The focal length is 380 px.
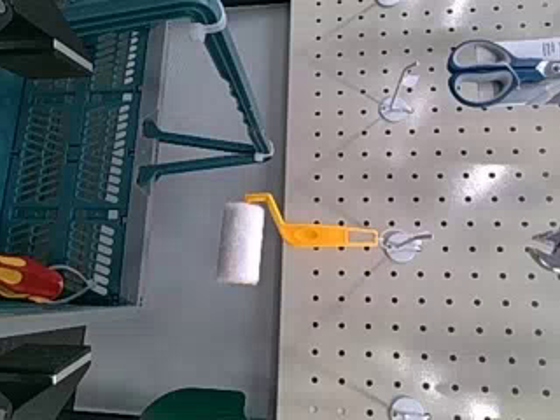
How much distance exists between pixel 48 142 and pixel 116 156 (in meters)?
0.076

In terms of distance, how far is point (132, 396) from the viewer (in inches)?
17.96

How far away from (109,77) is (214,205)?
0.659ft

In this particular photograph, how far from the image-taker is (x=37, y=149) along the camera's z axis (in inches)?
14.49

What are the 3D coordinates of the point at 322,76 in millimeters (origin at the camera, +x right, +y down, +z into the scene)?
(57, -178, 505)

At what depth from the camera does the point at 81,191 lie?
0.354 metres

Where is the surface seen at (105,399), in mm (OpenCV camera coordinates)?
(-215, 235, 459)

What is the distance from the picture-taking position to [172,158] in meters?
0.536

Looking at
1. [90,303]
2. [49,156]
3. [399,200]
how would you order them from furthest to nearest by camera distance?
[399,200] → [49,156] → [90,303]

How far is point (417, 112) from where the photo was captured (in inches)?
18.64

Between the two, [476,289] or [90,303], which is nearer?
[90,303]

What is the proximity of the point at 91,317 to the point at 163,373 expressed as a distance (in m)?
0.240

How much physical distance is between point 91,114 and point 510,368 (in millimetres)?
495

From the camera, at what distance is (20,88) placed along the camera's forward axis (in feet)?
1.247

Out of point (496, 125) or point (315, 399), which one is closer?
point (315, 399)

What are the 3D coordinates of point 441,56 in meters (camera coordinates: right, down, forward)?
(0.208, -0.198, 0.489)

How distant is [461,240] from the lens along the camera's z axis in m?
0.427

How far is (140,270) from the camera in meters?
0.328

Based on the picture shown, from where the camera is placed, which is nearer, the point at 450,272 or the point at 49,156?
the point at 49,156

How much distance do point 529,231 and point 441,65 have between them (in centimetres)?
23.0

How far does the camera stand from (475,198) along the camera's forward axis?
437mm

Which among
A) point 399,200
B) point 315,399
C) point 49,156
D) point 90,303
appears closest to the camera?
point 90,303

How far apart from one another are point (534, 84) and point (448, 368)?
302mm
